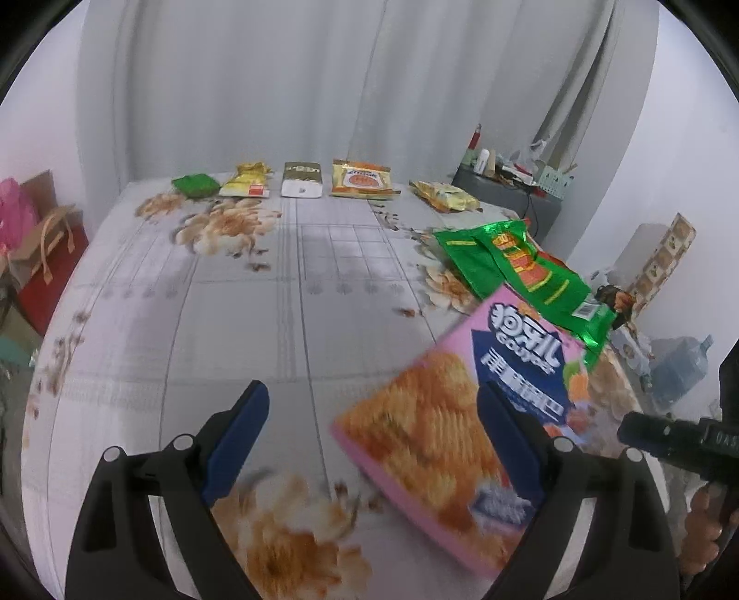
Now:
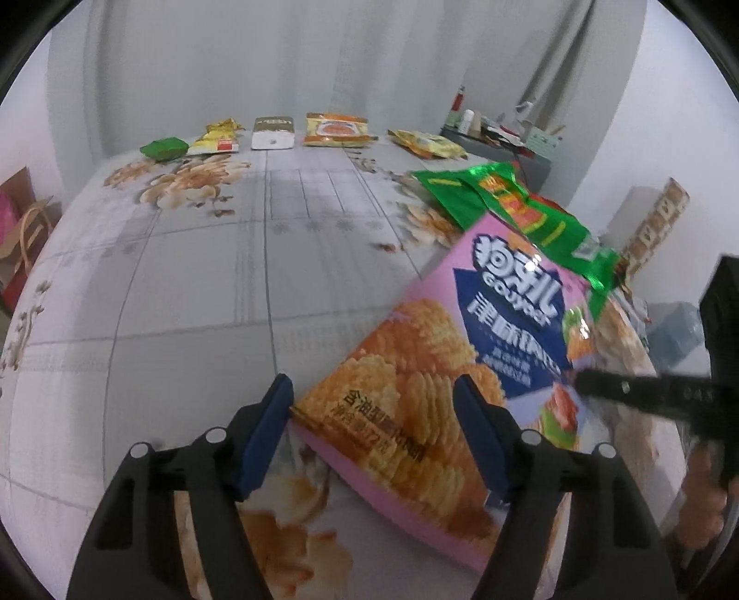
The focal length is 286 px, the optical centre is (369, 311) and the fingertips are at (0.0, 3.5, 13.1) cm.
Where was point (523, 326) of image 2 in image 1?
[529, 375]
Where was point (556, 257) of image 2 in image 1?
[557, 318]
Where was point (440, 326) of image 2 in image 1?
[456, 372]
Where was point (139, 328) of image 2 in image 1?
[188, 375]
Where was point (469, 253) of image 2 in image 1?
[486, 317]
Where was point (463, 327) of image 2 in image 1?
[475, 375]
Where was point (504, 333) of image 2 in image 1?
[511, 382]
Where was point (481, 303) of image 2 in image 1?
[493, 356]
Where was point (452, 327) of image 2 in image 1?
[466, 374]
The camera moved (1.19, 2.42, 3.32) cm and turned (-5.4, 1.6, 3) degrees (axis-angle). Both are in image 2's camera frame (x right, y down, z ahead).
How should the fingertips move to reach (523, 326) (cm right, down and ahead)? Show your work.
Match in image 1: (529, 375)
Lens distortion: too large to triangulate
Depth ≈ 16.1 cm
Right of the camera ≈ 9.7 cm
Down from the camera ≈ 0.9 cm
Offset = (right, down, depth) - fingertips = (9.7, 0.9, 16.1) - (0.0, 3.5, 13.1) = (9.7, -2.6, 3.0) cm
If I closed now, would that point be between the fingertips? no
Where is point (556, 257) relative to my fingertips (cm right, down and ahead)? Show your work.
Match in image 1: (557, 318)
Lens distortion: too large to triangulate
Depth ≈ 23.7 cm
Right of the camera ≈ 18.6 cm
Down from the camera ≈ -5.3 cm
Offset = (right, down, depth) - fingertips = (18.6, -5.3, 23.7) - (0.0, 3.5, 13.1) = (18.6, -8.8, 10.6) cm
If I closed now, would that point be between the fingertips? no
